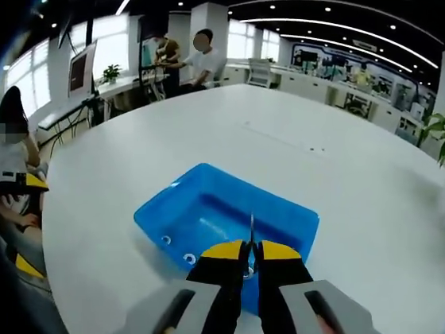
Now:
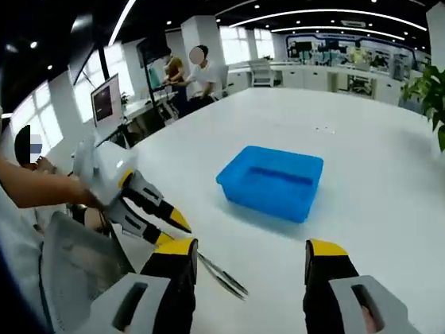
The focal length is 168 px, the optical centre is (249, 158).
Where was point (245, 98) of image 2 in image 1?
[235, 94]
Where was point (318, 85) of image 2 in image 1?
[315, 96]
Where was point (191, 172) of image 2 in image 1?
[129, 179]
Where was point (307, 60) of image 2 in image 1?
[309, 71]
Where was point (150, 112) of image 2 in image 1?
[135, 90]
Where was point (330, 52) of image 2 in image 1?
[334, 68]
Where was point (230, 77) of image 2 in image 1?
[227, 71]
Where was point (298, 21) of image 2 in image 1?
[309, 31]
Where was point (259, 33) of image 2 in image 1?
[268, 35]
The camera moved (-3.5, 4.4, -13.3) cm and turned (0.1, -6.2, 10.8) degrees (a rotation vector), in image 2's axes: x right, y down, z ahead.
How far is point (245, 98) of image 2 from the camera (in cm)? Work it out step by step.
In image 1: (235, 94)
Lens distortion: small
Without the rotation = (235, 94) rotated by (-0.1, 6.2, -10.8) degrees = (241, 97)
Disparity in x = 241 - 245 = -4 px, too small to triangulate
Estimated depth ≈ 95.0 cm
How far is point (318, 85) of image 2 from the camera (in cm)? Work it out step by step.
In image 1: (315, 96)
Lens distortion: too large to triangulate
Estimated depth ≈ 228.4 cm
